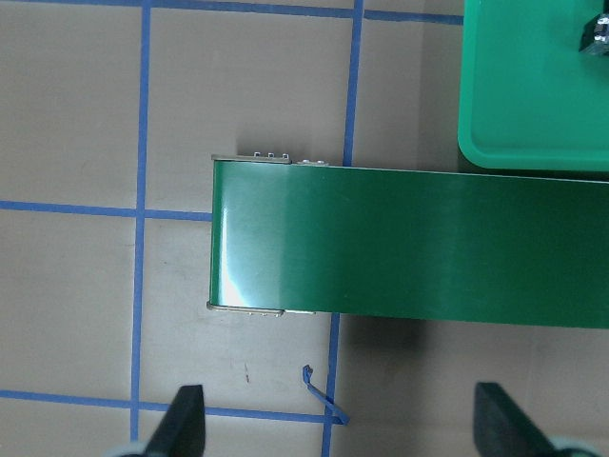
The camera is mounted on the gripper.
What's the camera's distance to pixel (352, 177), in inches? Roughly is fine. approximately 17in
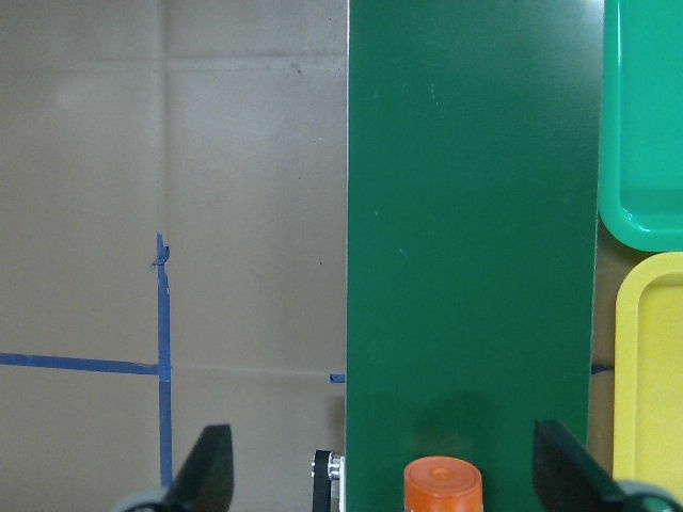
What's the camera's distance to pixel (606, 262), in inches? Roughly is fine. approximately 14in
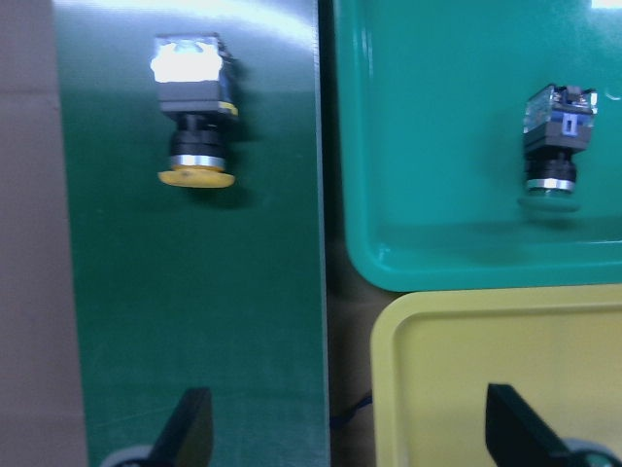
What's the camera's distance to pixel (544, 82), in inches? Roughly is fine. approximately 12in
